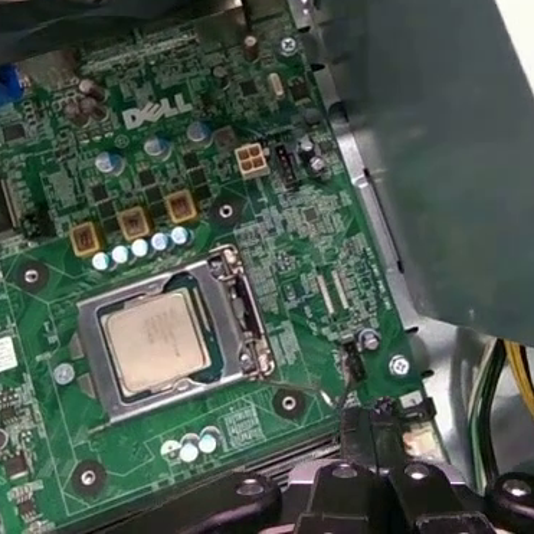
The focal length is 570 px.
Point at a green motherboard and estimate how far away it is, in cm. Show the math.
Position in the image: (160, 292)
Endpoints: (20, 75), (164, 491)
Apparent size = √((164 - 20)² + (491 - 75)²) = 440 px
Actual size ≈ 16.4 cm
Depth = focal length · actual size / apparent size = 570 · 16.4 / 440 = 21.2 cm
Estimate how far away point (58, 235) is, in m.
0.21
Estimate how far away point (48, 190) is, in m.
0.21
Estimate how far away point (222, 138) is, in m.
0.22
